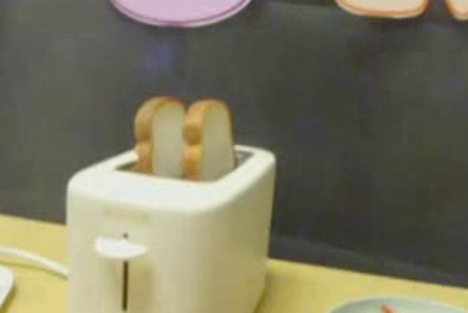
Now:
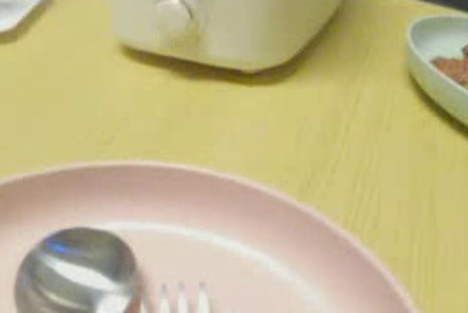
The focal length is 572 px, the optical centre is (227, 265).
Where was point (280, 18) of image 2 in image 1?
out of view
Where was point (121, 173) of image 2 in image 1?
out of view
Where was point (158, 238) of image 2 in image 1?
out of view
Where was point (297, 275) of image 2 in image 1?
out of view
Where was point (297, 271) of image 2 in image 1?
out of view
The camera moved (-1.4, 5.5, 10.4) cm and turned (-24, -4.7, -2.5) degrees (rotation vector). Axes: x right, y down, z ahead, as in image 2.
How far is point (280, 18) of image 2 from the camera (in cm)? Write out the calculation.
In image 1: out of view, so can't triangulate
Depth by eye ~ 31.5 cm
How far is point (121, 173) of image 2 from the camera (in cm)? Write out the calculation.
In image 1: out of view, so can't triangulate
Depth by eye ~ 22.8 cm
